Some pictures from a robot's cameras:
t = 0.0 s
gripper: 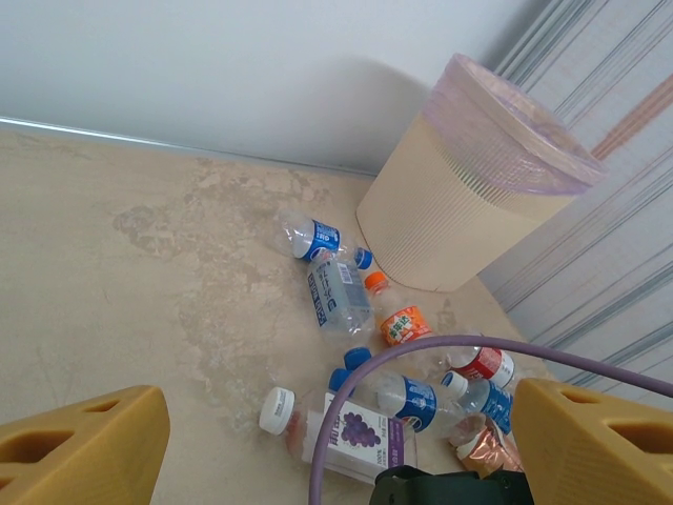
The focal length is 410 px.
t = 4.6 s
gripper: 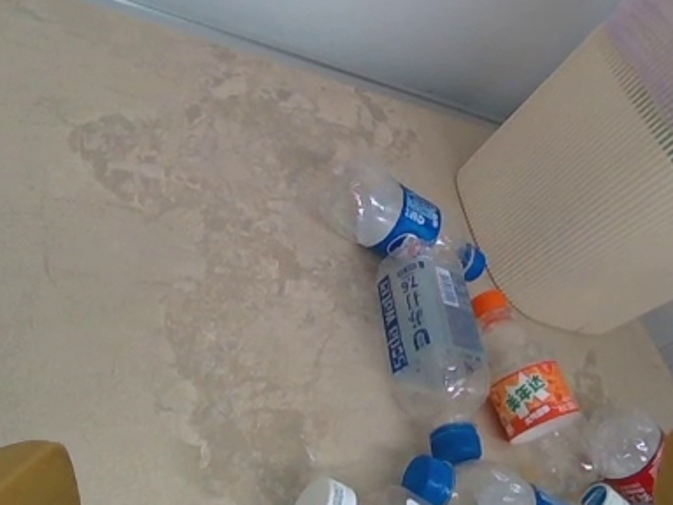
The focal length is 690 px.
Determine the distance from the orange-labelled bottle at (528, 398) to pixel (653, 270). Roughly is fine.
Roughly 18 cm.
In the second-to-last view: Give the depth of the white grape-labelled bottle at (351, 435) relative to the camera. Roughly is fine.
That's 38 cm.
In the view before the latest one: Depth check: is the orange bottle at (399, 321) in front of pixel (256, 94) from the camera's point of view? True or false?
True.
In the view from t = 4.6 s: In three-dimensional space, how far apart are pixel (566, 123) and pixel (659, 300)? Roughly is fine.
About 20 cm, straight-line.
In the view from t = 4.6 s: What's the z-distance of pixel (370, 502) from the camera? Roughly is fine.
Around 38 cm.
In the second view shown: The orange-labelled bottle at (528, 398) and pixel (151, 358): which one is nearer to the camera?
Pixel (151, 358) is nearer the lens.
